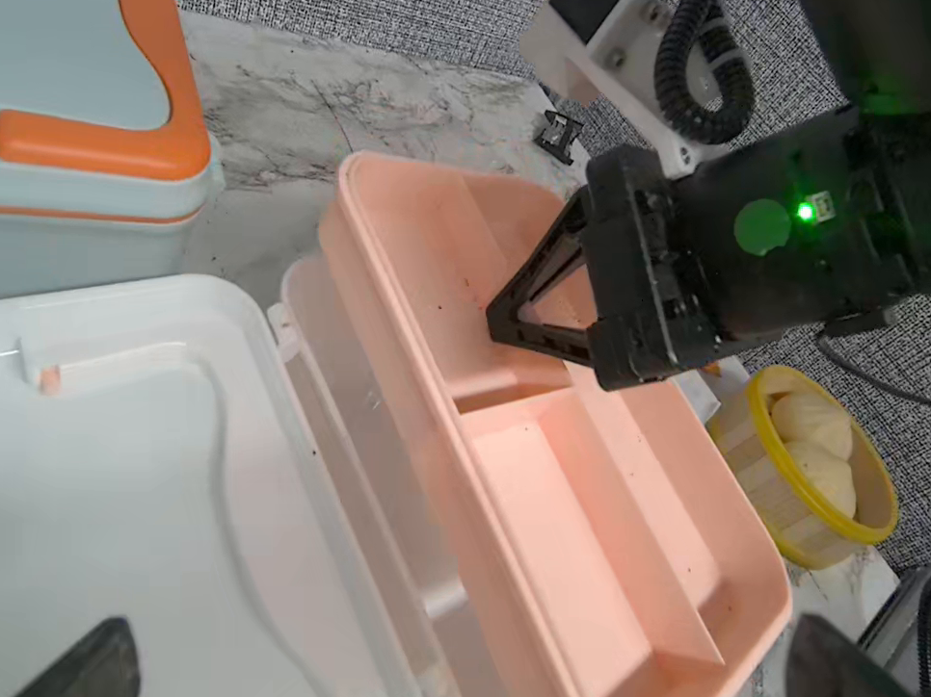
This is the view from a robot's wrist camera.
Q: I need the distance from the fingertips to the peach divided tray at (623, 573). I need it in cm. Round it. Tell me briefly.
A: Distance is 21 cm.
